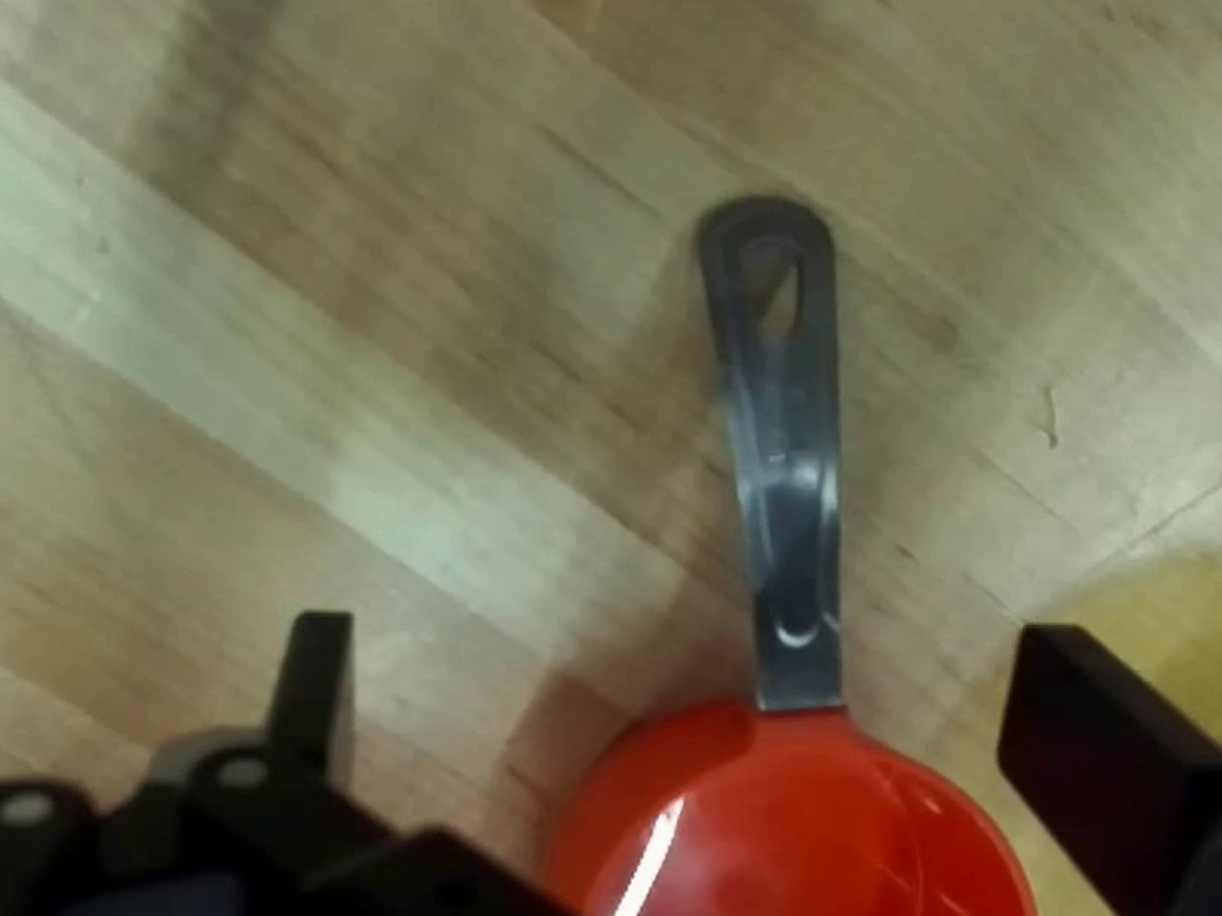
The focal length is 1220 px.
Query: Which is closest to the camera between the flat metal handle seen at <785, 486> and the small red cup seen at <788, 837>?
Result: the flat metal handle
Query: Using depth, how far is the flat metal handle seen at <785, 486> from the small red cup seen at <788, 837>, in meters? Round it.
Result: 0.07 meters
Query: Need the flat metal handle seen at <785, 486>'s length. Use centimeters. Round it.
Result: 8 centimeters
